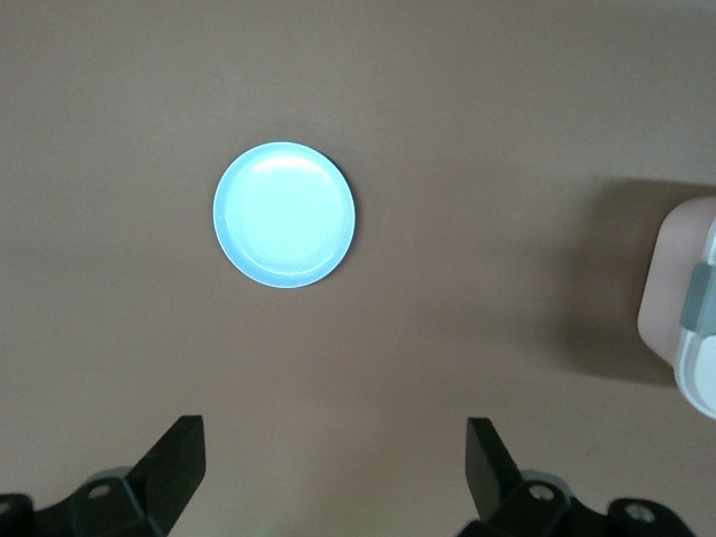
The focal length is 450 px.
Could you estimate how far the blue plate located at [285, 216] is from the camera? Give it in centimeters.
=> 58.4
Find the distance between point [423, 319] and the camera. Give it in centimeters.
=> 59.3
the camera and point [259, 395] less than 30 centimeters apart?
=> Nope.
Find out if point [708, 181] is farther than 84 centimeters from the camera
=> Nope.
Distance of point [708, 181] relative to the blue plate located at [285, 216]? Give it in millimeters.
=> 520
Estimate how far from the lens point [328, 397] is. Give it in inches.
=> 24.7
